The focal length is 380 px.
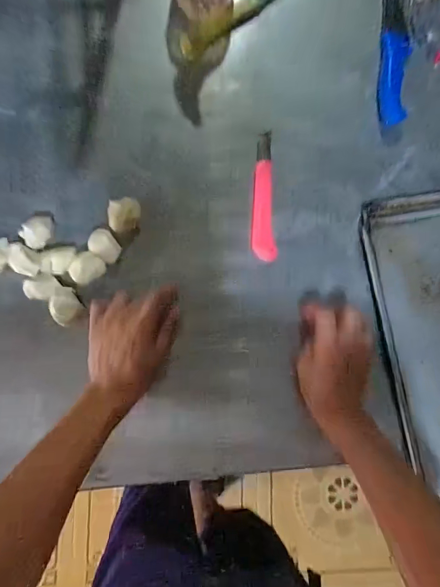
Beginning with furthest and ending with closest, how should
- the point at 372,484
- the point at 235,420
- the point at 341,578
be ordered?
the point at 341,578 > the point at 235,420 > the point at 372,484

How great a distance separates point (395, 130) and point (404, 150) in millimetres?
32

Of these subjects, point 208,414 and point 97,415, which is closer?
point 97,415

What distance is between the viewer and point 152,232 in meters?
0.497

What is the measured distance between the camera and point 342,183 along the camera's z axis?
52.0 cm

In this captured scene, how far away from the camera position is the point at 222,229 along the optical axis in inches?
19.92

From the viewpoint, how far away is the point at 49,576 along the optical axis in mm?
1186

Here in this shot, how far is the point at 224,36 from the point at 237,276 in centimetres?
34.2

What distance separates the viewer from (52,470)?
355 millimetres

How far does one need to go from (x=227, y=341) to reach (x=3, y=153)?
0.385 m

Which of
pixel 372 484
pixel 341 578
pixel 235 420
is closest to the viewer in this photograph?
pixel 372 484

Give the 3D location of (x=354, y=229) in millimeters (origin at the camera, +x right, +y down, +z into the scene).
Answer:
(184, -88, 515)

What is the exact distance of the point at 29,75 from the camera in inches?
19.64

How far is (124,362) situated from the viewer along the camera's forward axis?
0.428 m

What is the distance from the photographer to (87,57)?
20.13 inches

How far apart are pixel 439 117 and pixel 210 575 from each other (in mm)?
720

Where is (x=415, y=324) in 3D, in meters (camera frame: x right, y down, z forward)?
(0.259, 0.041, 0.498)

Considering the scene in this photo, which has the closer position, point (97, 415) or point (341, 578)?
point (97, 415)

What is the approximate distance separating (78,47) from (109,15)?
0.205ft

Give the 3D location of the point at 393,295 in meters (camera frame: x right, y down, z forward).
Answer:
(0.231, 0.002, 0.502)

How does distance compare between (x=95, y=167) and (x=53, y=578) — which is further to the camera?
(x=53, y=578)

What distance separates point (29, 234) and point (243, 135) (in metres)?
0.308

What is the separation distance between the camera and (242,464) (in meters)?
0.482
